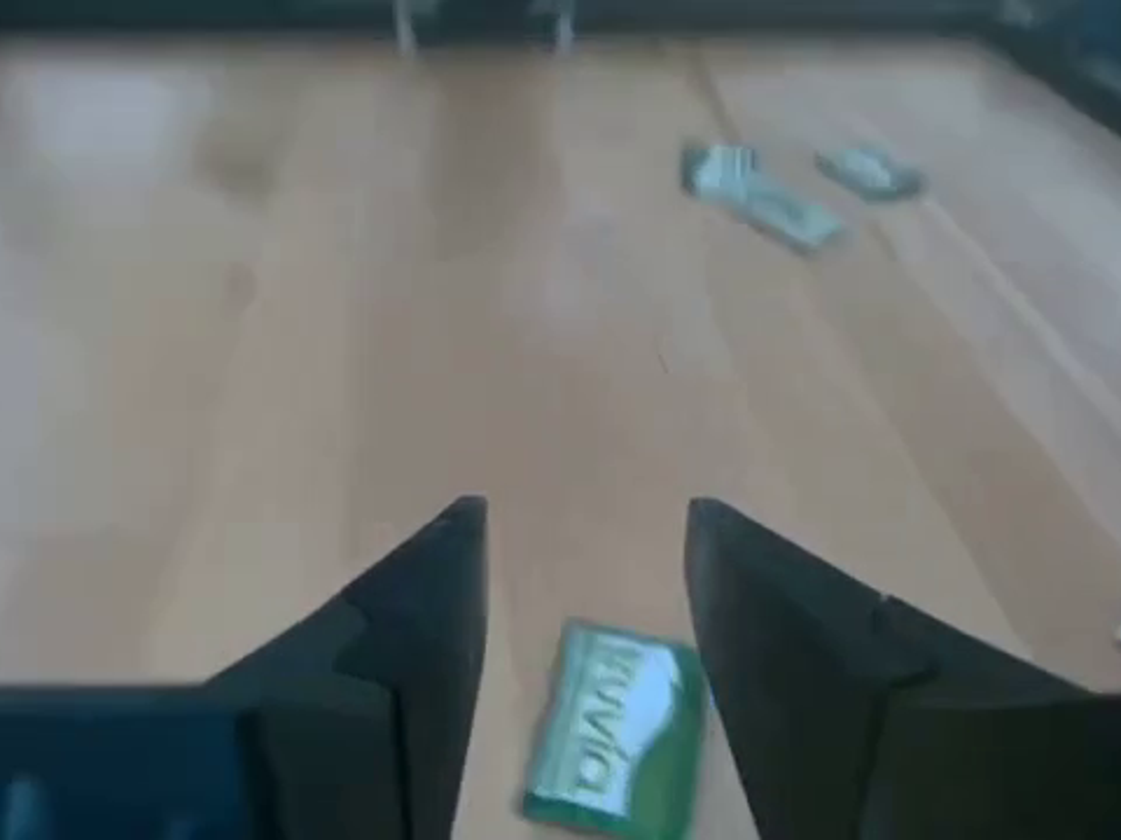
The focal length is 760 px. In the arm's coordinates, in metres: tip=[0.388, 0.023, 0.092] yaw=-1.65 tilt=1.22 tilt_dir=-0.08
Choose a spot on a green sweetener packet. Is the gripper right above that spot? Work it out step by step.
Green sweetener packet: pixel (613, 773)
Where the gripper would land: (564, 818)
Error right in the image ≈ 0.012 m
Error up in the image ≈ 0.010 m
Image right, in the arm's axes = (cos(yaw), sin(yaw)) = (cos(-1.65), sin(-1.65)) = (-0.079, -0.997)
Image up, in the arm's axes = (-sin(yaw), cos(yaw)) = (0.997, -0.079)
Move = error right × image right + error up × image up = 0.012 × (-0.079, -0.997) + 0.010 × (0.997, -0.079) = (0.009, -0.013) m
Target = tip + move = (0.388, 0.023) + (0.009, -0.013) = (0.397, 0.010) m
Distance to move = √(0.009² + (-0.013)²) = 0.016 m
Lined up (within 0.02 m)? 0.016 < 0.02, so yes
